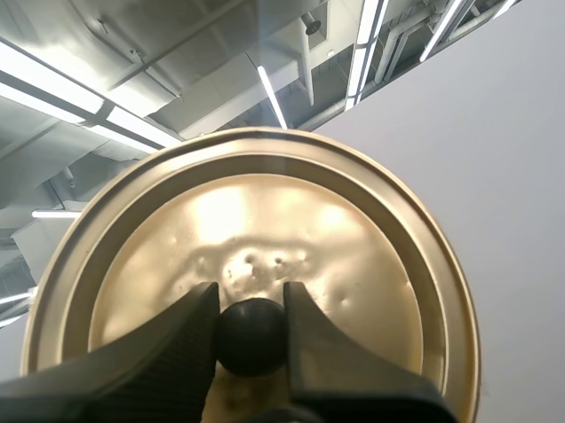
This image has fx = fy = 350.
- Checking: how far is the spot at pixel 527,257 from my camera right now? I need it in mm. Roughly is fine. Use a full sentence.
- The spot at pixel 527,257 appears at a camera distance of 388 millimetres.
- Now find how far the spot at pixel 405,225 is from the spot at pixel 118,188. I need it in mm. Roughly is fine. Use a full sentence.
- The distance from the spot at pixel 118,188 to the spot at pixel 405,225 is 118 millimetres.
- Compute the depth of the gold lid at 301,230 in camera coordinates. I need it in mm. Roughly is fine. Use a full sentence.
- The range from the camera to the gold lid at 301,230 is 145 millimetres.
